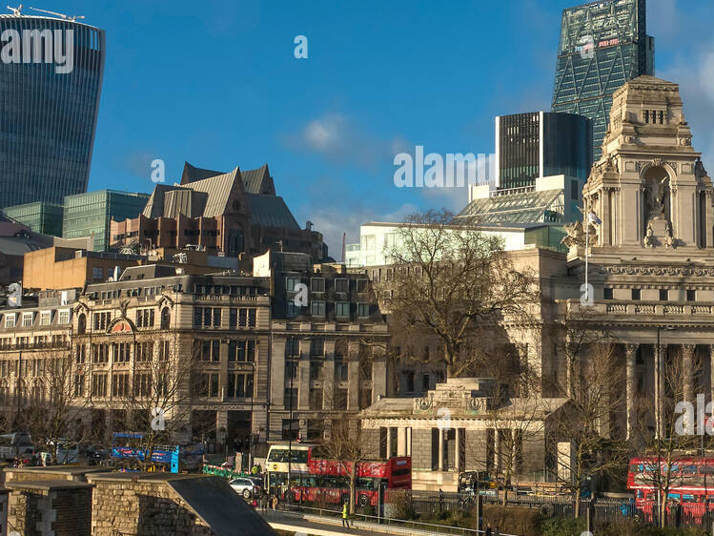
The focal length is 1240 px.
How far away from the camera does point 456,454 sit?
70.3 metres

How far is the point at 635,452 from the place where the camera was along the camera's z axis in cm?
7787

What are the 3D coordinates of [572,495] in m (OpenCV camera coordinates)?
(10.58, 11.17, 60.70)

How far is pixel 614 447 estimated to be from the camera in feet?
239

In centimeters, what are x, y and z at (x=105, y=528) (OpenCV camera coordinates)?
(-651, 677, 3308)

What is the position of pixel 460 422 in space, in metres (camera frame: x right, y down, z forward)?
(5.81, 8.60, 69.24)

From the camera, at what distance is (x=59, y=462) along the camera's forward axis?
7671 cm

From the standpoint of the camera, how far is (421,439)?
71512 mm

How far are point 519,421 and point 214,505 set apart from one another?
117 ft

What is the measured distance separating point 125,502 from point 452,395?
39532mm

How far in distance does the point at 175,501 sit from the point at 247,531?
208 cm

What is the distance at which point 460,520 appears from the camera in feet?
174

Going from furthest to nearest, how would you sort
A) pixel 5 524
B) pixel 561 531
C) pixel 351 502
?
1. pixel 351 502
2. pixel 561 531
3. pixel 5 524

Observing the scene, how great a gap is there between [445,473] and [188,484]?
126ft

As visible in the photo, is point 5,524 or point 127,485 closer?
point 5,524

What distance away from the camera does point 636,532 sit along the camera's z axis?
1870 inches

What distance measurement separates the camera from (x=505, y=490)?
57322 mm

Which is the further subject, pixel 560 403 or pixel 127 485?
pixel 560 403

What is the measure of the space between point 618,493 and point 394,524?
20053mm

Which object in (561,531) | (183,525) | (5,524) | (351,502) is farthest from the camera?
(351,502)

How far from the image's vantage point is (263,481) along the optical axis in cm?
6902

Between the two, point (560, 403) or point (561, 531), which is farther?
point (560, 403)

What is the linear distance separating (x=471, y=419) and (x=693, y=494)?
14535mm
